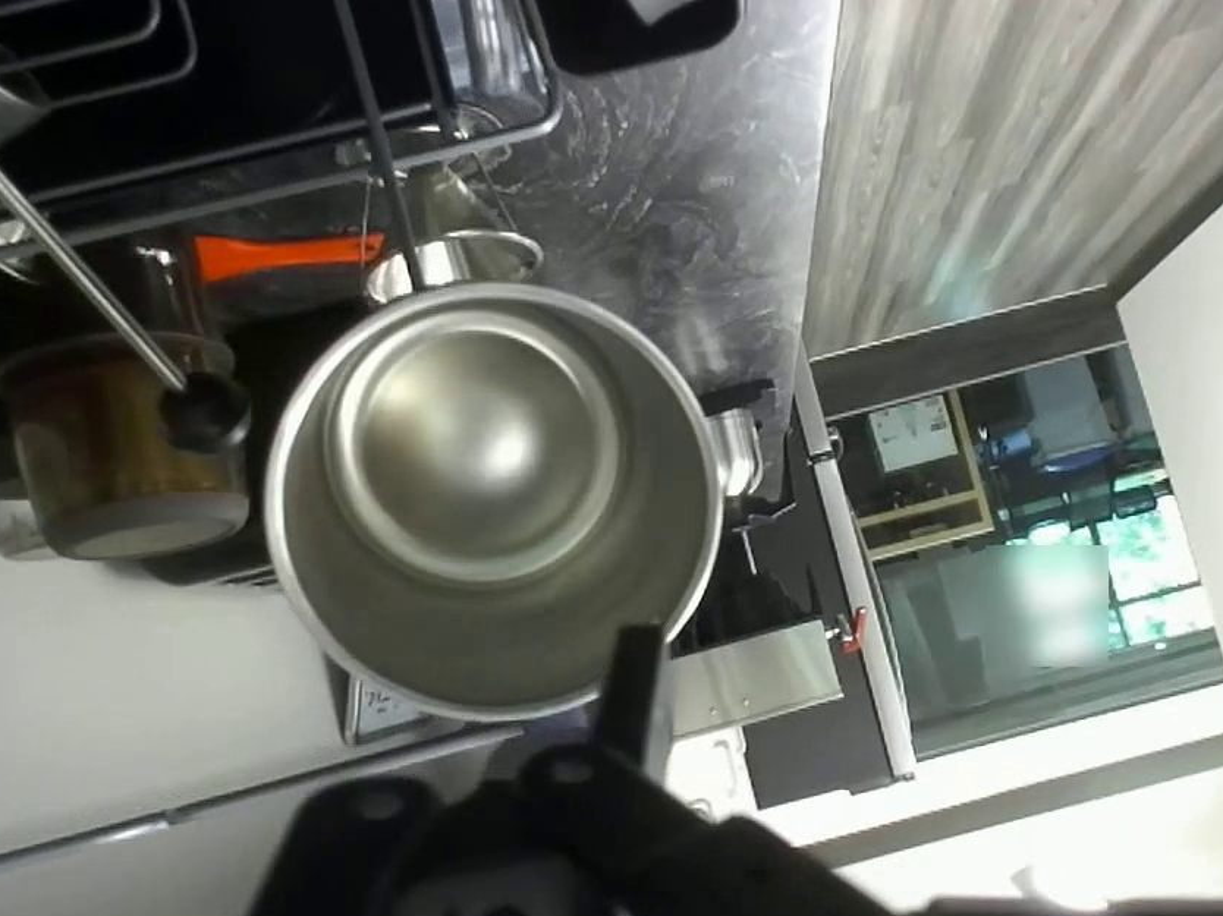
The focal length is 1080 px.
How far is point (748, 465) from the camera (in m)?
1.582
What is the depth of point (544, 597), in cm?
27.2
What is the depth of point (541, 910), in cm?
11.5
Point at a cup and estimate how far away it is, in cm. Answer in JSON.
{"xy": [480, 499], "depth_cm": 27.7}
